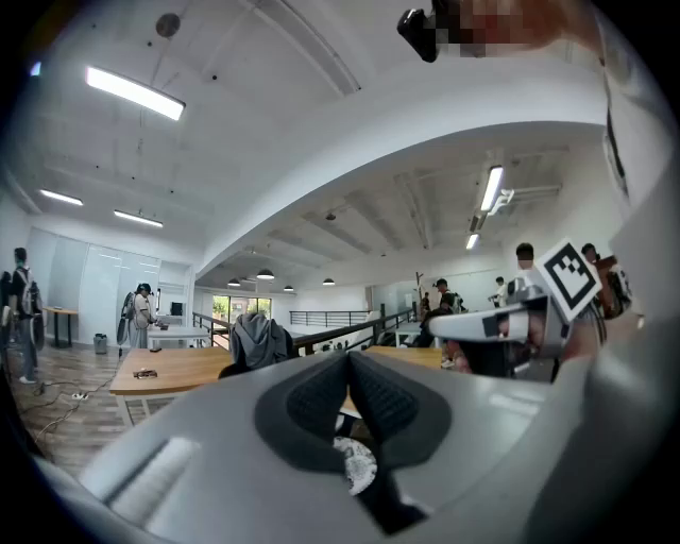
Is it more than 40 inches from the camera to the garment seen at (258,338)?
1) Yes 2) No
2) No
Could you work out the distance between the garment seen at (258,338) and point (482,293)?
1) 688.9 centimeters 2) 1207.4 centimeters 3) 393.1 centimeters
1) 688.9 centimeters
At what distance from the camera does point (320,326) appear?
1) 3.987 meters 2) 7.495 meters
2) 7.495 meters
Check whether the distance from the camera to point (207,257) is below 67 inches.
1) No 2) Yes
1) No
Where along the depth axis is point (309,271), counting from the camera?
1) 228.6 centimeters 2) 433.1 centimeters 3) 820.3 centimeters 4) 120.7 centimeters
3) 820.3 centimeters
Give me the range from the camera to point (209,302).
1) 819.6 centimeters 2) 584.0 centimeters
2) 584.0 centimeters
